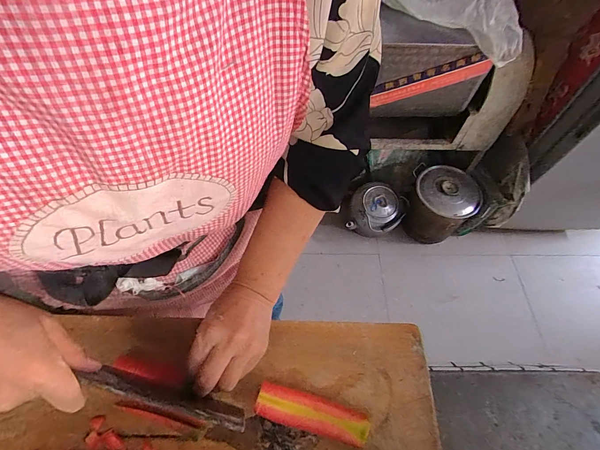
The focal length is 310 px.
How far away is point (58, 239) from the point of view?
182 millimetres

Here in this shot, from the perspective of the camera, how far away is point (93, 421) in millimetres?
357

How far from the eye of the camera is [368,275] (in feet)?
4.496

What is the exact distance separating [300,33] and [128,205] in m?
0.142

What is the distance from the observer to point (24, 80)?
0.395 feet

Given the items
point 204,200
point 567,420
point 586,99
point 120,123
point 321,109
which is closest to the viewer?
point 120,123

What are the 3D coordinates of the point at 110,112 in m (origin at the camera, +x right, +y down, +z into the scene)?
(-0.084, -0.050, 0.139)

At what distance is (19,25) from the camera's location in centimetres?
11.1

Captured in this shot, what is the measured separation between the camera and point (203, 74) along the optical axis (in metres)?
0.157

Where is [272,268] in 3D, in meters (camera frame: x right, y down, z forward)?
(-0.032, 0.052, 0.370)

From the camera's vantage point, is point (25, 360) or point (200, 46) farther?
point (25, 360)

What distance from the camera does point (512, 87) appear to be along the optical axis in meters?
1.024

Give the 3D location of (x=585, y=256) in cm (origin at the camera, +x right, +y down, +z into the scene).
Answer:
(150.6, 16.5, 165.1)

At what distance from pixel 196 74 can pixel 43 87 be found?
0.204ft

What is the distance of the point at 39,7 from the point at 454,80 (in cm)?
114.1

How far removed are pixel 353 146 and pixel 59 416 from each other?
17.70 inches

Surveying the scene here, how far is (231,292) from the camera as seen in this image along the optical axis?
0.365 meters

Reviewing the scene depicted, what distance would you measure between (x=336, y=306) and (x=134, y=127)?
1247mm

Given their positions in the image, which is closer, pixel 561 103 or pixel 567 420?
pixel 567 420

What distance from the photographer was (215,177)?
205 millimetres

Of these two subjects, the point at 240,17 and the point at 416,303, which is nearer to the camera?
the point at 240,17

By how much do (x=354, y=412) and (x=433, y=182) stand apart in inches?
44.08

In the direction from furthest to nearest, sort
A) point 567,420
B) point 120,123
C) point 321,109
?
point 567,420, point 321,109, point 120,123
